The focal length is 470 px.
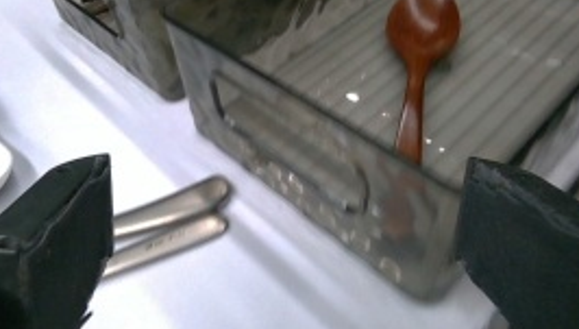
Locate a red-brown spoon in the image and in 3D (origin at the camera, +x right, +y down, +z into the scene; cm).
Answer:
(421, 38), at (7.4, -7.2, 27.6)

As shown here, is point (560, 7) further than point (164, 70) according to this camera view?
Yes

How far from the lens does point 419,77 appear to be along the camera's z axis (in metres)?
0.264

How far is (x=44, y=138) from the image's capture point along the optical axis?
26.4 centimetres

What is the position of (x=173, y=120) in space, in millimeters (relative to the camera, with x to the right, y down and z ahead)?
(-68, -25, 267)

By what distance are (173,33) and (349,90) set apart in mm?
111

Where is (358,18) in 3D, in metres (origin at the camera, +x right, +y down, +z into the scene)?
(0.044, -0.097, 0.317)

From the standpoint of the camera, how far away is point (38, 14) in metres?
0.354

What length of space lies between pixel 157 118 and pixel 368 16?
156 millimetres

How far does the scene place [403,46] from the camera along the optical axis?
0.280 m

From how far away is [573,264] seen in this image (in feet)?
0.236

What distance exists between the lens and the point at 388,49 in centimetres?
29.5

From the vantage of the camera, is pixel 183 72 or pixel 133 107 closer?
pixel 183 72

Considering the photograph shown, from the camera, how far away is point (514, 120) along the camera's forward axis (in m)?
0.252

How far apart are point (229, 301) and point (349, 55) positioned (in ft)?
0.553

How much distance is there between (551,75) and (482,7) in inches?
2.79

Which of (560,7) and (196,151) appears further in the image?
(560,7)

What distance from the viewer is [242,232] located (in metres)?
0.217
